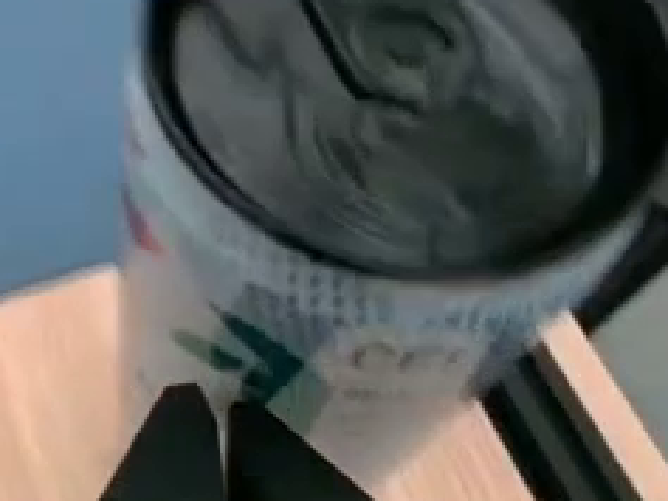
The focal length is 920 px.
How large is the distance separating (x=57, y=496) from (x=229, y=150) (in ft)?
0.492

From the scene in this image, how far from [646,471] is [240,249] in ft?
0.730

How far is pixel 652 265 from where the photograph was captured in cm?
77.0

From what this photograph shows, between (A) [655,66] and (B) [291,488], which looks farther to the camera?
(A) [655,66]

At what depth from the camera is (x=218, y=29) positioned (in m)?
0.101

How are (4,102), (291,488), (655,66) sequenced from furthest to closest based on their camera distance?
(4,102), (655,66), (291,488)

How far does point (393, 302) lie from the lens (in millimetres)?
96

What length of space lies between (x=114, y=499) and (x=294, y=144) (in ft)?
0.139

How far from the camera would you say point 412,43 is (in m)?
0.104

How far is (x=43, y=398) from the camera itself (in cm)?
22.6

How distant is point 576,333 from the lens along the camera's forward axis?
11.91 inches

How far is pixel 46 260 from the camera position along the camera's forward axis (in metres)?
0.293

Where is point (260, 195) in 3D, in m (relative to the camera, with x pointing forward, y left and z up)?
(0.094, 0.008, 0.006)

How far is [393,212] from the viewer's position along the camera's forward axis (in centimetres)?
9.7

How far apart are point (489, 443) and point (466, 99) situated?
15.6 centimetres

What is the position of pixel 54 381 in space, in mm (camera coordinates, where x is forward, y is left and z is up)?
(229, 73, -34)

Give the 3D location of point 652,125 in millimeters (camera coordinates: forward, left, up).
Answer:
(106, -33, 13)

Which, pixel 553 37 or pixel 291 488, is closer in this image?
pixel 291 488

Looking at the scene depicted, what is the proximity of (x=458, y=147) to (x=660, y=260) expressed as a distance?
70.3cm

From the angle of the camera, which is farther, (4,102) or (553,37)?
(4,102)

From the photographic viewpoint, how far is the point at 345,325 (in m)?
0.099

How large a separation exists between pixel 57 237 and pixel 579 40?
22.4cm

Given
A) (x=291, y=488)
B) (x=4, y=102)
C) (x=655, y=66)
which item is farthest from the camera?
(x=4, y=102)
